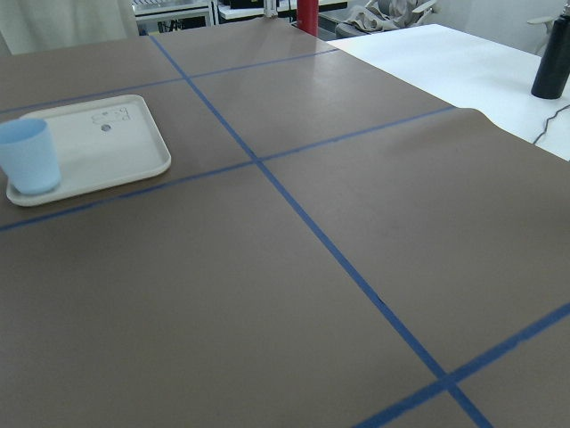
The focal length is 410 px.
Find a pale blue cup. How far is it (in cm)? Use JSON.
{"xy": [28, 158], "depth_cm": 52.8}
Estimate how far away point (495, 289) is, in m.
0.417
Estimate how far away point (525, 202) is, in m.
0.528
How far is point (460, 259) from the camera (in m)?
0.452
